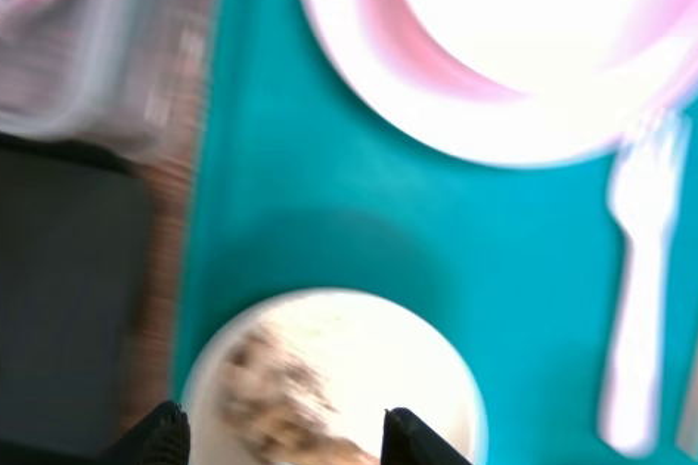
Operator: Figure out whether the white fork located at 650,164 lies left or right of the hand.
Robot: right
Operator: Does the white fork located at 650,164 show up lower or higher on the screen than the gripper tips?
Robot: higher
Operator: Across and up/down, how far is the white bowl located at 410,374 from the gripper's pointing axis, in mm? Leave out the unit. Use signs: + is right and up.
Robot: (57, -70)
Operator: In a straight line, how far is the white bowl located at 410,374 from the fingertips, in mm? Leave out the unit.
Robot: 134
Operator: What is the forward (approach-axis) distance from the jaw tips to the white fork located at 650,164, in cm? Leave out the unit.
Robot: 13.9
